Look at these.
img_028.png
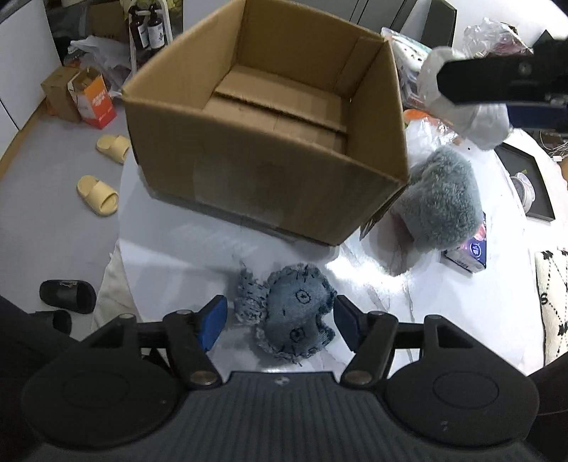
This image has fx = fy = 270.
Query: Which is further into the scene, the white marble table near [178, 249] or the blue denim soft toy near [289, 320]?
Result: the white marble table
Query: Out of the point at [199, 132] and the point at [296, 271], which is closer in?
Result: the point at [199, 132]
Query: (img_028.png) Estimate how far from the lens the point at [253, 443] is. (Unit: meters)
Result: ~0.039 metres
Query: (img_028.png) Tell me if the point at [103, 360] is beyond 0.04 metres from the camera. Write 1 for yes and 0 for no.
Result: 1
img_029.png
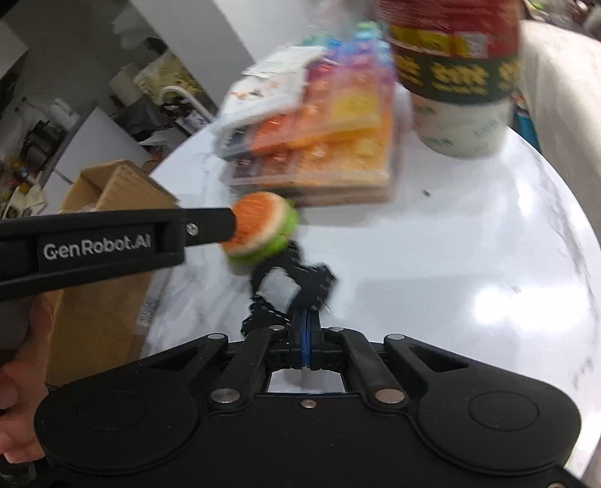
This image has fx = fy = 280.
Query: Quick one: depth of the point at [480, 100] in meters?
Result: ~0.131 metres
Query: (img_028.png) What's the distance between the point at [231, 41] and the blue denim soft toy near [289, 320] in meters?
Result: ~0.262 metres
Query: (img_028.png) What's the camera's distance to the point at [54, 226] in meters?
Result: ~0.795 metres
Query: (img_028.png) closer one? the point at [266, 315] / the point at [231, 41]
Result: the point at [266, 315]
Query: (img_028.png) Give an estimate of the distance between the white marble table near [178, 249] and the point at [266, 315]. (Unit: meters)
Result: ~0.082 metres
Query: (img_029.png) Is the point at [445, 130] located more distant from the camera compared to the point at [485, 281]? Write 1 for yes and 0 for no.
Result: 1
